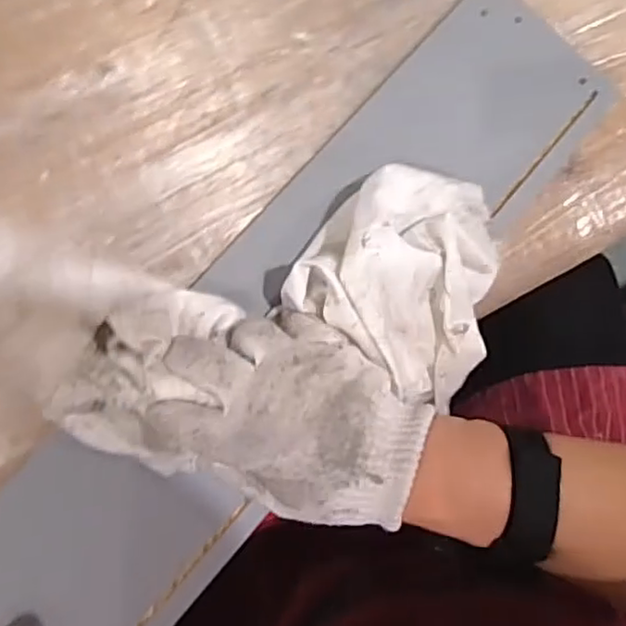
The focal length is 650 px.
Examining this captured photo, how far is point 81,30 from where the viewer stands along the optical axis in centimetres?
43.5

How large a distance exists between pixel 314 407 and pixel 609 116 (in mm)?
320

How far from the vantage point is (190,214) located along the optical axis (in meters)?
0.43

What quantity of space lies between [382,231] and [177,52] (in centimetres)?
19.7

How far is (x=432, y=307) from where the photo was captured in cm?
39.8

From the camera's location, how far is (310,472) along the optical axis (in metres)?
0.34

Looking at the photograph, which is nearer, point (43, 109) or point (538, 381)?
point (43, 109)

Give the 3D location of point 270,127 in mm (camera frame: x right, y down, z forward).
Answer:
(-28, -125, 441)

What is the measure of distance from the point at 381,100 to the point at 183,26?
0.14 m

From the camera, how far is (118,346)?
1.275 ft

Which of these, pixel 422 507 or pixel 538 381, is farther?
pixel 538 381

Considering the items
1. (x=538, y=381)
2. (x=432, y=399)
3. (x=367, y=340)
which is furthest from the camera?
(x=538, y=381)

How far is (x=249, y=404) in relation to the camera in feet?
1.14

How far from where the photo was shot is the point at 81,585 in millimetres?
392

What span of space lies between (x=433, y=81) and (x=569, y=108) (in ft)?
0.33

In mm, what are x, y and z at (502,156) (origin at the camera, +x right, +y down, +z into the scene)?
(133, -110, 458)

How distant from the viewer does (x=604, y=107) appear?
47.6cm

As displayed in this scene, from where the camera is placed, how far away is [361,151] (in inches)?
17.88

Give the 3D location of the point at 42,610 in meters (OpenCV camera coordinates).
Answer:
(-0.160, 0.176, 0.386)

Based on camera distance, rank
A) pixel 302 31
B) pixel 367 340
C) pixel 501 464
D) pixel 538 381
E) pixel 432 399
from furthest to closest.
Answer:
pixel 538 381
pixel 302 31
pixel 432 399
pixel 367 340
pixel 501 464

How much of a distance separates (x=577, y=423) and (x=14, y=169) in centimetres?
44.2

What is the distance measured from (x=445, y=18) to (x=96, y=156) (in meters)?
0.26

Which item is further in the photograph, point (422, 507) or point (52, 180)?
point (52, 180)
